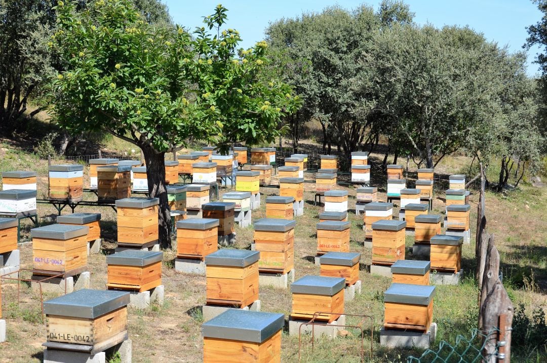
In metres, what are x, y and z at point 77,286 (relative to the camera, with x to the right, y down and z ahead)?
(-3.22, 1.73, 9.19)

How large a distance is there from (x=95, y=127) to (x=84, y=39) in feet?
5.99

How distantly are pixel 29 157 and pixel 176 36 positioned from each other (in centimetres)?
1281

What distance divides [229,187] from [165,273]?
36.6 ft

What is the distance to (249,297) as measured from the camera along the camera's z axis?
8477mm

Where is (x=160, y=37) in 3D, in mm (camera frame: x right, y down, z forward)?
(-2491, -3185, 12359)

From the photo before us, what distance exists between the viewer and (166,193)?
41.6 feet

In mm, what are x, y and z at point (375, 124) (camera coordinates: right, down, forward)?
(5324, -2973, 29172)

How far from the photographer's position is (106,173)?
13.3m

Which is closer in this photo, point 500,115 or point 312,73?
point 500,115

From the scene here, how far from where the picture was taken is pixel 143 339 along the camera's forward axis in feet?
25.0

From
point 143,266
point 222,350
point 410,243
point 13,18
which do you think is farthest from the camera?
point 13,18

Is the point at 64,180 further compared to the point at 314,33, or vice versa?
the point at 314,33

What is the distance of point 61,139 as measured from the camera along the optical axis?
26.4 m

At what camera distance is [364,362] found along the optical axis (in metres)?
7.00

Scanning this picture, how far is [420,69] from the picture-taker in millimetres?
24203

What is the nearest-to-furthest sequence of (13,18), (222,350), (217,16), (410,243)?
(222,350), (217,16), (410,243), (13,18)

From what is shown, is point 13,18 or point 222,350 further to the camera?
point 13,18

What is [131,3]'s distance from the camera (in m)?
12.3

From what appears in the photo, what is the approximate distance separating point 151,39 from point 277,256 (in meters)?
5.23

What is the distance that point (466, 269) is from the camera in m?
13.3

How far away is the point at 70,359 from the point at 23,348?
41.9 inches

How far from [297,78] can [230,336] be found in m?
25.3
